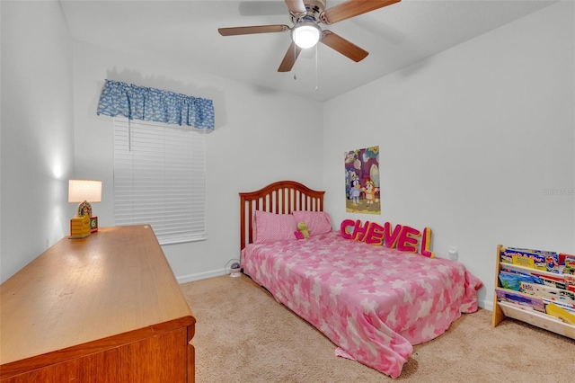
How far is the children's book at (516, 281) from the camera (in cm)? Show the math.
Endpoints: (499, 279), (543, 283)
Physical span: about 36.5 cm
Span in pixels = sqrt((543 - 499)^2 + (283 - 279)^2) = 44 px
Focal length: about 250 px
Depth = focal length * physical span / span in pixels = 250 * 36.5 / 44 = 207.4 cm
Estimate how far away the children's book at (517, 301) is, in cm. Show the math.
Endpoints: (495, 292), (545, 305)
Physical span: about 41.2 cm
Span in pixels = sqrt((545 - 495)^2 + (305 - 292)^2) = 52 px
Depth = focal length * physical span / span in pixels = 250 * 41.2 / 52 = 198.1 cm
